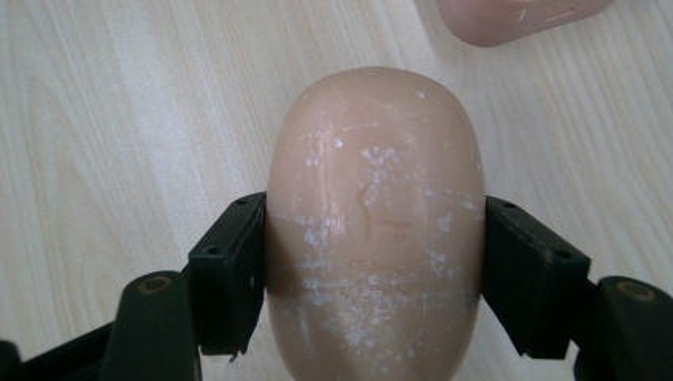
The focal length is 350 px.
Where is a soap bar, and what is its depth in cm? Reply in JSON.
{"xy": [376, 199], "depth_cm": 6.8}
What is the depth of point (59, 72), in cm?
15.3
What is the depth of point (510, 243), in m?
0.073
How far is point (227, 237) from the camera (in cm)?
7.0
